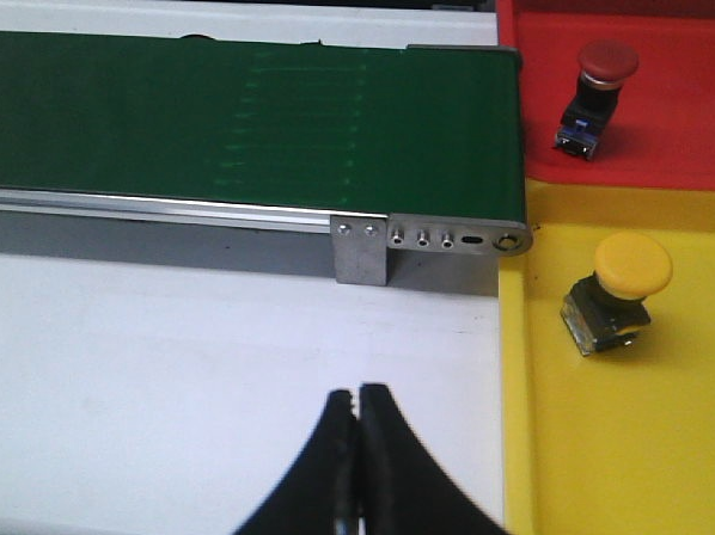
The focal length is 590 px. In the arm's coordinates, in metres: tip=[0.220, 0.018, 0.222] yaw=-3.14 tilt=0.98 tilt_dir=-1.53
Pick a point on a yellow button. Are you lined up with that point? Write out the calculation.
Yellow button: pixel (634, 265)
Going straight down, the gripper lands: below the image
Offset right in the image ≈ 0.128 m
Offset up in the image ≈ 0.133 m
Image right, in the arm's axes = (cos(yaw), sin(yaw)) = (cos(-3.14), sin(-3.14)) = (-1.000, -0.002)
Image up, in the arm's axes = (-sin(yaw), cos(yaw)) = (0.002, -1.000)
Move = offset right * image right + offset up * image up = 0.128 * (-1.000, -0.002) + 0.133 * (0.002, -1.000) = (-0.128, -0.133) m
New position = tip + move = (0.220, 0.018) + (-0.128, -0.133) = (0.092, -0.115) m
Length of the move = sqrt((-0.128)^2 + (-0.133)^2) = 0.185 m
Lined up (within 0.02 m)? 0.185 >= 0.02, so no
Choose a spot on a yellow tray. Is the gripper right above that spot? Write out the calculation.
Yellow tray: pixel (623, 435)
Going straight down, the gripper lands: below the image
Offset right in the image ≈ 0.128 m
Offset up in the image ≈ 0.074 m
Image right, in the arm's axes = (cos(yaw), sin(yaw)) = (cos(-3.14), sin(-3.14)) = (-1.000, -0.002)
Image up, in the arm's axes = (-sin(yaw), cos(yaw)) = (0.002, -1.000)
Move = offset right * image right + offset up * image up = 0.128 * (-1.000, -0.002) + 0.074 * (0.002, -1.000) = (-0.128, -0.074) m
New position = tip + move = (0.220, 0.018) + (-0.128, -0.074) = (0.092, -0.056) m
Length of the move = sqrt((-0.128)^2 + (-0.074)^2) = 0.148 m
Lined up (within 0.02 m)? 0.148 >= 0.02, so no
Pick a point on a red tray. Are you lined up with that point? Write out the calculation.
Red tray: pixel (671, 136)
Going straight down, the gripper lands: below the image
Offset right in the image ≈ 0.223 m
Offset up in the image ≈ 0.302 m
Image right, in the arm's axes = (cos(yaw), sin(yaw)) = (cos(-3.14), sin(-3.14)) = (-1.000, -0.002)
Image up, in the arm's axes = (-sin(yaw), cos(yaw)) = (0.002, -1.000)
Move = offset right * image right + offset up * image up = 0.223 * (-1.000, -0.002) + 0.302 * (0.002, -1.000) = (-0.222, -0.302) m
New position = tip + move = (0.220, 0.018) + (-0.222, -0.302) = (-0.002, -0.284) m
Length of the move = sqrt((-0.222)^2 + (-0.302)^2) = 0.375 m
Lined up (within 0.02 m)? 0.375 >= 0.02, so no
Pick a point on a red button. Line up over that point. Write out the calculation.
Red button: pixel (607, 60)
Going straight down, the gripper lands: below the image
Offset right in the image ≈ 0.153 m
Offset up in the image ≈ 0.292 m
Image right, in the arm's axes = (cos(yaw), sin(yaw)) = (cos(-3.14), sin(-3.14)) = (-1.000, -0.002)
Image up, in the arm's axes = (-sin(yaw), cos(yaw)) = (0.002, -1.000)
Move = offset right * image right + offset up * image up = 0.153 * (-1.000, -0.002) + 0.292 * (0.002, -1.000) = (-0.152, -0.292) m
New position = tip + move = (0.220, 0.018) + (-0.152, -0.292) = (0.068, -0.274) m
Length of the move = sqrt((-0.152)^2 + (-0.292)^2) = 0.329 m
Lined up before the move (within 0.02 m)? 0.329 >= 0.02, so no
